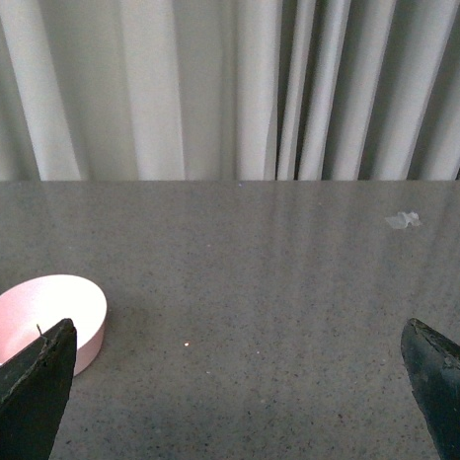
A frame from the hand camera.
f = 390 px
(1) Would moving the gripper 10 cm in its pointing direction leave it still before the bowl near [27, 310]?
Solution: Yes
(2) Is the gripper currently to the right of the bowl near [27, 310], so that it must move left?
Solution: Yes
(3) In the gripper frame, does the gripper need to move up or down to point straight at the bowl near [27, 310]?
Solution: Down
